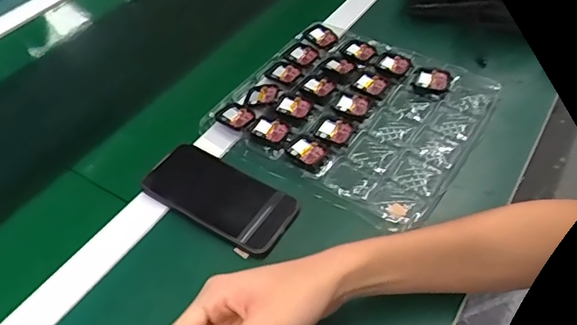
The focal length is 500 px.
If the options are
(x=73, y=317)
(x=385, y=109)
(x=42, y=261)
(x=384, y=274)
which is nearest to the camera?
(x=384, y=274)

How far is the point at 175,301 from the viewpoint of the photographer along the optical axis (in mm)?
468

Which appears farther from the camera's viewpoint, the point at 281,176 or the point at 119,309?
the point at 281,176

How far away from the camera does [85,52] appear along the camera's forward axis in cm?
183.1

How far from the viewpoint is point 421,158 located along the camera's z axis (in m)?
0.57

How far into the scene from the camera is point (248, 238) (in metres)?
0.50

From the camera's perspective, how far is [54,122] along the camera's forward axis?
6.369 feet

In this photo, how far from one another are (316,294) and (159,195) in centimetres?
22.7

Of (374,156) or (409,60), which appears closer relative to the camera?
(374,156)

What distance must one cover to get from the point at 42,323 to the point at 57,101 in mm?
1614

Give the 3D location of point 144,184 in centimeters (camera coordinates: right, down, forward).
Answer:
(-15.4, 2.3, 53.8)

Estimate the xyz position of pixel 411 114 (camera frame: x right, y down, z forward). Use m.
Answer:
(0.148, -0.058, 0.609)

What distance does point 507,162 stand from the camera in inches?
22.88

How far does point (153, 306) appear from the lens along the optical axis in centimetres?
46.5

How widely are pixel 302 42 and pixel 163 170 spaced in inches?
10.96

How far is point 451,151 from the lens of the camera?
57.3 cm

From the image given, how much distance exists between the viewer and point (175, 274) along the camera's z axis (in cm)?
48.4

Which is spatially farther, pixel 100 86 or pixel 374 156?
pixel 100 86

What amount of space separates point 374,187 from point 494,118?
18.7 centimetres

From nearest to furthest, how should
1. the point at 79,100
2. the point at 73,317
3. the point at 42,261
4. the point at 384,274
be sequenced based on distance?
the point at 384,274 → the point at 73,317 → the point at 42,261 → the point at 79,100

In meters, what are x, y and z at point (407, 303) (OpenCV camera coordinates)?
(0.104, 0.123, 0.439)

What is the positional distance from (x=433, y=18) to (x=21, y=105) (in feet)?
5.27

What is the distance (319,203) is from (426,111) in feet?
0.62
